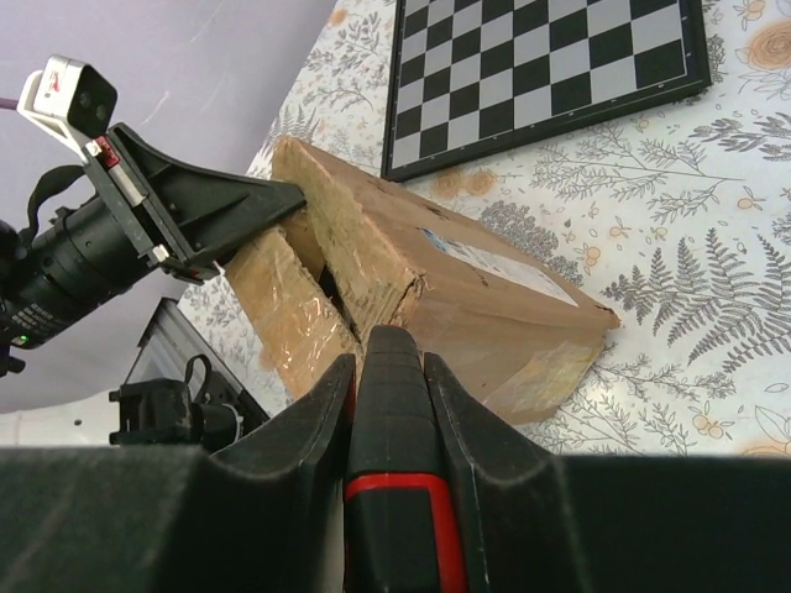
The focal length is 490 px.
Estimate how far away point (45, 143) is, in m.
0.608
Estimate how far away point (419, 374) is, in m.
0.124
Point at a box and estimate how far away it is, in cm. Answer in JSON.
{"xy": [517, 332], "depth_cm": 26.3}
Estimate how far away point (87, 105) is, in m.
0.306
